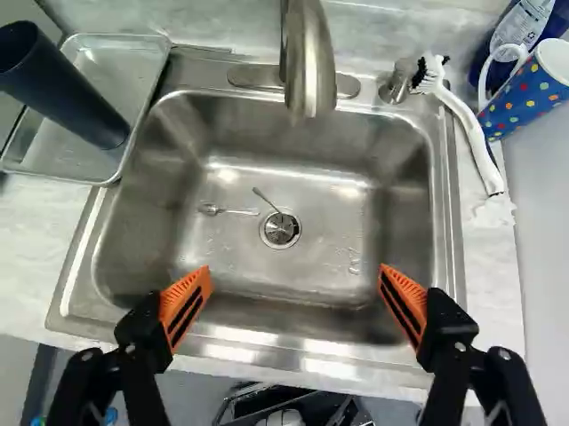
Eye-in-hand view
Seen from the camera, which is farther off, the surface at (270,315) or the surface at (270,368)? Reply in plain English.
The surface at (270,315) is the more distant one.
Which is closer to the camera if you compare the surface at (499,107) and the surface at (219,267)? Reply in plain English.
The surface at (499,107) is in front.
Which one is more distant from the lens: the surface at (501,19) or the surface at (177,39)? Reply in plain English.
The surface at (177,39) is more distant.
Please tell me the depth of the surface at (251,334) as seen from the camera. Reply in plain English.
Approximately 31.0 centimetres.
